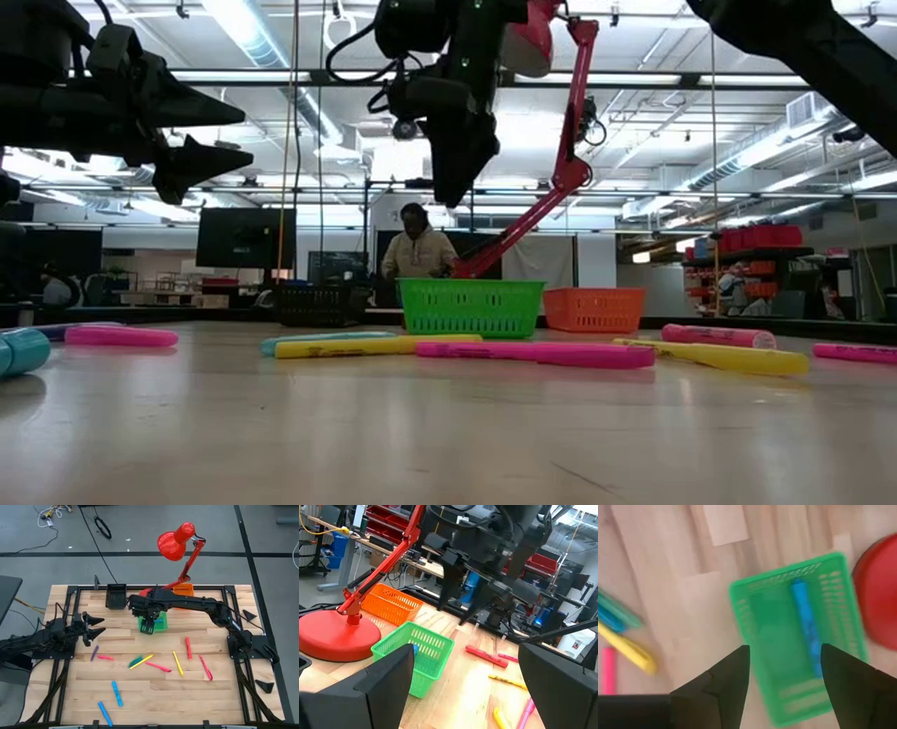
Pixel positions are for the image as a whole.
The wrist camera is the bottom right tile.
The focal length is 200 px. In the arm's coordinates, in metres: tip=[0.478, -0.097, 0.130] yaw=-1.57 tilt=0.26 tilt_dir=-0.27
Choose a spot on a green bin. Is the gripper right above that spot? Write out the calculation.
Green bin: at (797, 635)
Where the gripper would land: (768, 622)
Gap right in the image: about 0.036 m
Gap up in the image: about -0.017 m
Image right, in the arm's axes = (cos(yaw), sin(yaw)) = (cos(-1.57), sin(-1.57)) = (0.001, -1.000)
Image up, in the arm's axes = (-sin(yaw), cos(yaw)) = (1.000, 0.001)
Move = gap right * image right + gap up * image up = 0.036 * (0.001, -1.000) + (-0.017) * (1.000, 0.001) = (-0.017, -0.036) m
Goal = tip + move = (0.478, -0.097) + (-0.017, -0.036) = (0.461, -0.133) m
Length of the move = sqrt((-0.017)^2 + (-0.036)^2) = 0.040 m
Lined up (within 0.02 m)? 0.040 >= 0.02, so no
